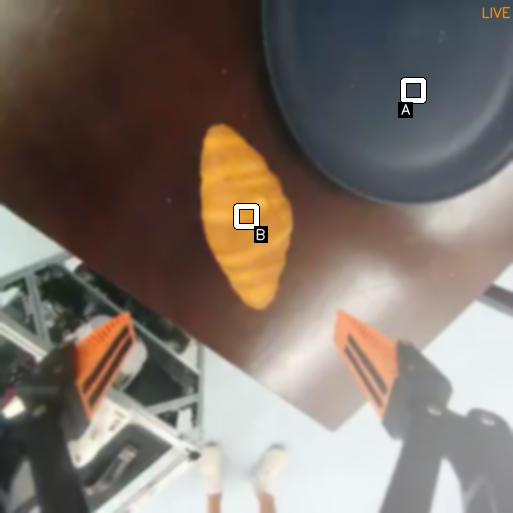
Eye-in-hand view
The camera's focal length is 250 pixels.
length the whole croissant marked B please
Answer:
Roughly 13.2 cm.
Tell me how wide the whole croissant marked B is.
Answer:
It measures about 6.8 cm.
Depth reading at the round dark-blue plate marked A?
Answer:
The camera is 20.7 cm from the round dark-blue plate marked A.
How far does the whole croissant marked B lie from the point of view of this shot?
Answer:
About 17.9 cm.
